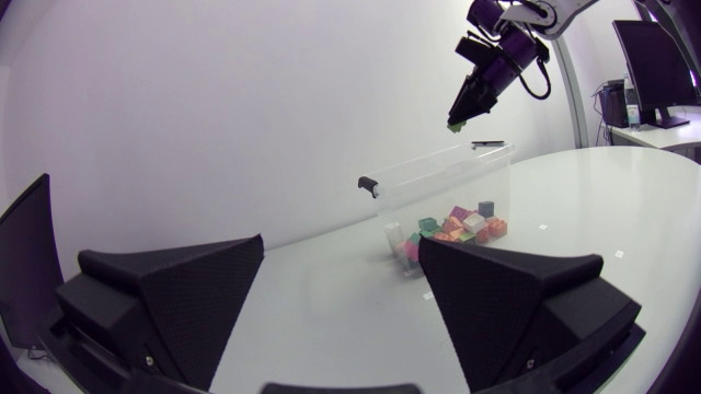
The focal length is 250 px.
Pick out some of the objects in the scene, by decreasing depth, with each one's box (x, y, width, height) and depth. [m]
1. colored block: [489, 220, 18, 17], 0.402 m
2. colored block: [463, 213, 23, 20], 0.386 m
3. colored block: [479, 201, 15, 17], 0.385 m
4. colored block: [404, 242, 14, 20], 0.380 m
5. colored block: [449, 206, 20, 16], 0.376 m
6. colored block: [443, 217, 20, 16], 0.376 m
7. colored block: [418, 218, 22, 14], 0.369 m
8. clear plastic bin: [358, 144, 157, 131], 0.365 m

